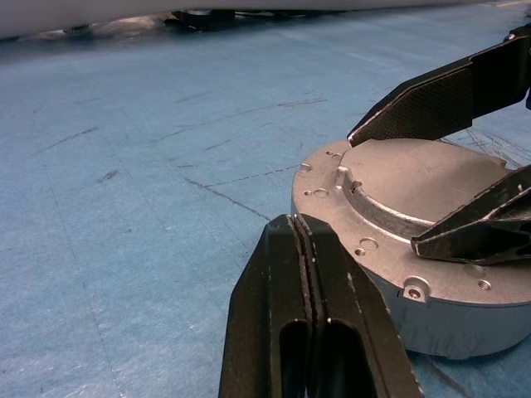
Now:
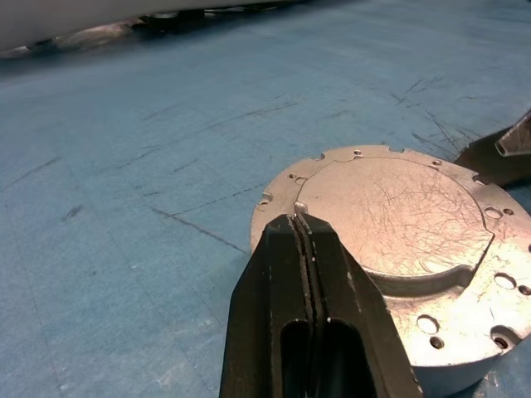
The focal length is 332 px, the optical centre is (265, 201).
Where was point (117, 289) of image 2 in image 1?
[152, 246]
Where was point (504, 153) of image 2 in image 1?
out of view
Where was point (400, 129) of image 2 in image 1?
hidden
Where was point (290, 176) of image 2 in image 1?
[327, 153]
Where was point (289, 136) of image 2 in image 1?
[319, 127]
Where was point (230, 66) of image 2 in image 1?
[260, 63]
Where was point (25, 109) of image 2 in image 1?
[61, 85]
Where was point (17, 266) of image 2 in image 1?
[54, 218]
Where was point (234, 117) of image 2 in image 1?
[265, 106]
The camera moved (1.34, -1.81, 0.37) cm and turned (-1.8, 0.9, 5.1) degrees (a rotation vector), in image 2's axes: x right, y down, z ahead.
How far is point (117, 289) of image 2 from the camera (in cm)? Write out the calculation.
In image 1: (152, 246)
Lens distortion: small
With the camera's turn undone = (152, 246) rotated by (1.8, -0.9, -5.1) degrees = (151, 246)
Shift in y = 246 - 289 = -43 px
Pixels from centre = 246 - 201 = 45 px
Depth = (focal length · move down - pixels from centre · move ahead) / shift = (332 · (-1.81) - 45 · 0.37) / (-43) = (-600.92 - 16.65) / (-43) = -617.57 / (-43) = 14.4 cm
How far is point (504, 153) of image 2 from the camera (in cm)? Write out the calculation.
In image 1: out of view, so can't triangulate
Depth ≈ 13.8 cm
